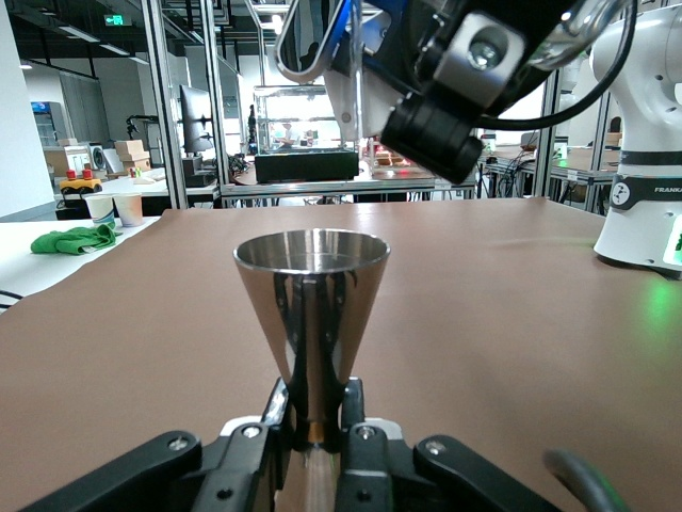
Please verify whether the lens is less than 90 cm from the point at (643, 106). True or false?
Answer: True.
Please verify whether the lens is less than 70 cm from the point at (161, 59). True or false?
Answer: False.
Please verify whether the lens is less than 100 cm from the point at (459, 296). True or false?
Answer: True.
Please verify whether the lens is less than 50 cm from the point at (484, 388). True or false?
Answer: True.
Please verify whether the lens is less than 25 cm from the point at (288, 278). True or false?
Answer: True.
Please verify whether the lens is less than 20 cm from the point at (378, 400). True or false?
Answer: False.
